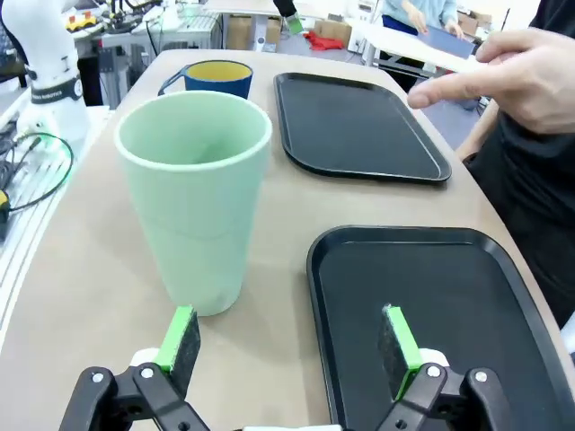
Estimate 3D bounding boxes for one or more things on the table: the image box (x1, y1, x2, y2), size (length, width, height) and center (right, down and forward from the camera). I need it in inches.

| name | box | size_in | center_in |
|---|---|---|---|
| light green cup | [115, 91, 271, 316] | [3.4, 3.3, 6.3] | [-2.5, 0.2, 8.8] |

